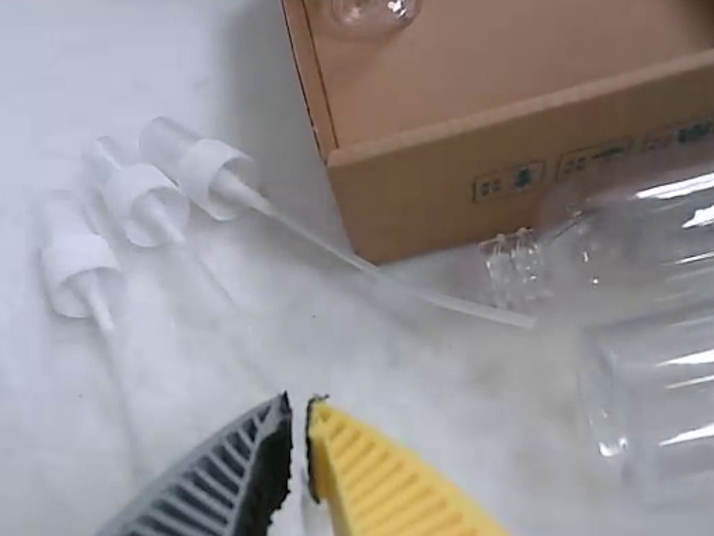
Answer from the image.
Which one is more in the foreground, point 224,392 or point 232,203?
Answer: Point 224,392
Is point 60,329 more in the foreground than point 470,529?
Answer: Nope
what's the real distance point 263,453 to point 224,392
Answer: 0.082 m
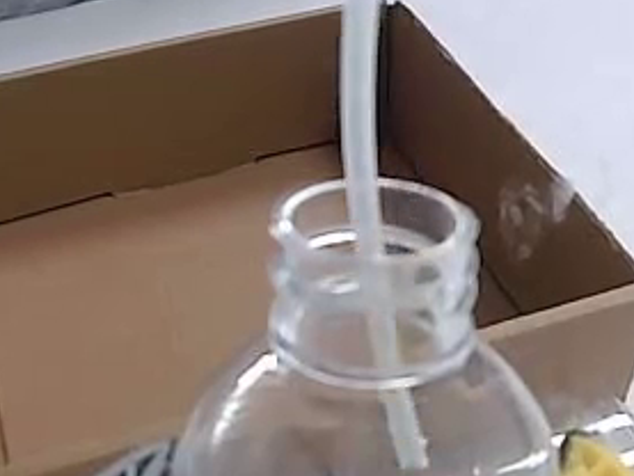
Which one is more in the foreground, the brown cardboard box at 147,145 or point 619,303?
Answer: Point 619,303
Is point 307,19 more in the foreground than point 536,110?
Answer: Yep
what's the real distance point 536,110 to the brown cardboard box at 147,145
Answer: 0.178 m
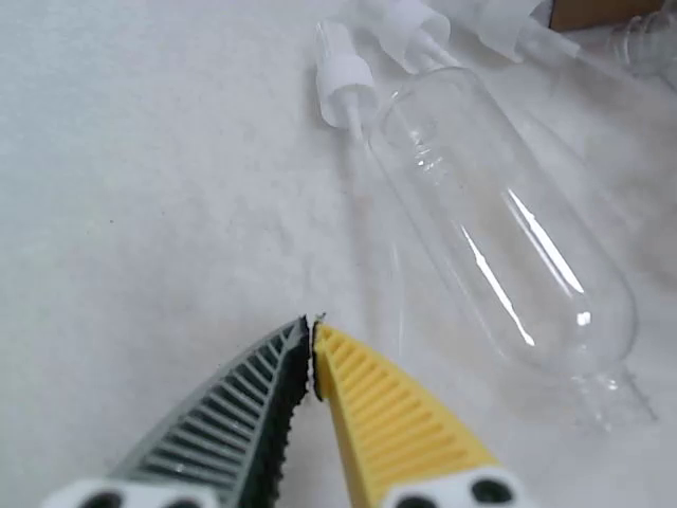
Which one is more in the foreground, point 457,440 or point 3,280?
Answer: Point 457,440
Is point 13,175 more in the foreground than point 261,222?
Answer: Nope
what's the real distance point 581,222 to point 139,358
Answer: 0.169 m
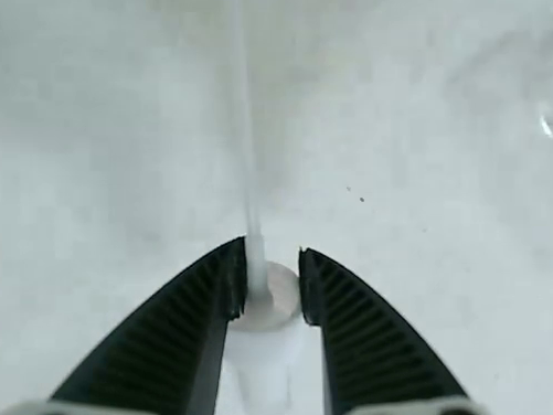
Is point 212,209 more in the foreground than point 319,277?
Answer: Nope
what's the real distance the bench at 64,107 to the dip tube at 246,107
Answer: 0.057 m
